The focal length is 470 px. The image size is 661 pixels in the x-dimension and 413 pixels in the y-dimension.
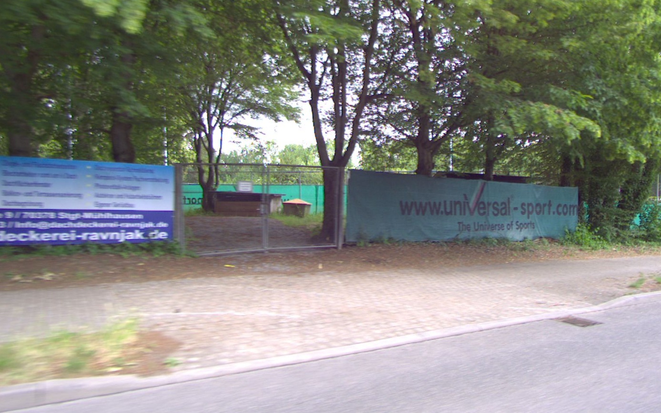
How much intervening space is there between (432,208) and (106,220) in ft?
28.9

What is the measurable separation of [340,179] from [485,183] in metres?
5.45

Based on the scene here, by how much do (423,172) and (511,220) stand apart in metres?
3.96

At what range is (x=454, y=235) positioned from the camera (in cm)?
1424

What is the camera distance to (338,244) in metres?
12.3

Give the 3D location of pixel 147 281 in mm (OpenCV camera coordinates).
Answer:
(-3011, 1177, 7627)

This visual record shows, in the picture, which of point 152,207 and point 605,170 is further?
point 605,170

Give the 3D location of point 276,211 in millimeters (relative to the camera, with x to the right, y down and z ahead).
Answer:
(-2618, 216, 22565)

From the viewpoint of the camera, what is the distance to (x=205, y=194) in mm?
27086

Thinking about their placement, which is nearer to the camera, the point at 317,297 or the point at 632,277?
the point at 317,297

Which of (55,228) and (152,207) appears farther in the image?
(152,207)

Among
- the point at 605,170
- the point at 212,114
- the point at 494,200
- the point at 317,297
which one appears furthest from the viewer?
the point at 212,114

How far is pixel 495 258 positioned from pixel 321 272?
5.29 metres

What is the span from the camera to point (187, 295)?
22.7 ft

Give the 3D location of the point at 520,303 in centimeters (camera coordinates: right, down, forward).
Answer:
(304, 150, 756)

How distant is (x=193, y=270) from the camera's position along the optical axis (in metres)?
8.55

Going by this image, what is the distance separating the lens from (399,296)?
24.9ft

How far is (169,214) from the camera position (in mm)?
10117

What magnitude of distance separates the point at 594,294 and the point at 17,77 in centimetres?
1177

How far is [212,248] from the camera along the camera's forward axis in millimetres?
11278

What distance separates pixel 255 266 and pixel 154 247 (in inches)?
88.9

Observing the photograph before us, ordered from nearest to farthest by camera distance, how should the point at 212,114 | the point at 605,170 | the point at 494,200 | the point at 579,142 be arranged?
the point at 579,142, the point at 494,200, the point at 605,170, the point at 212,114

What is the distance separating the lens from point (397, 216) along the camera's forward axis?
1322 cm
